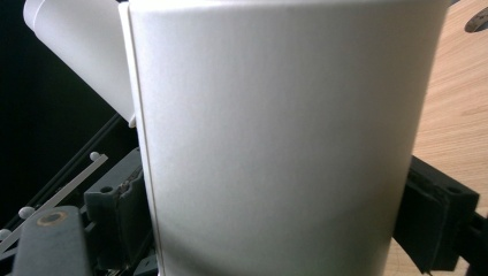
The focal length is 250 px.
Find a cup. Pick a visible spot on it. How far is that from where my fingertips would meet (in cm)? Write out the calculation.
Where the fingertips would meet: at (263, 152), depth: about 11.2 cm
Cup: at (276, 143), depth: about 5.2 cm
Forward = object depth - fingertip depth = 5.2 - 11.2 = -6.0 cm
Right of the fingertips: about -0.2 cm
Down from the fingertips: about -0.5 cm
Total distance = sqrt(forward^2 + right^2 + down^2) = sqrt((-6.0)^2 + (-0.2)^2 + (-0.5)^2) = 6.0 cm
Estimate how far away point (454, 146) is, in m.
0.228
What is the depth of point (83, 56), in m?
0.197
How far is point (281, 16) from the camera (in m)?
0.044
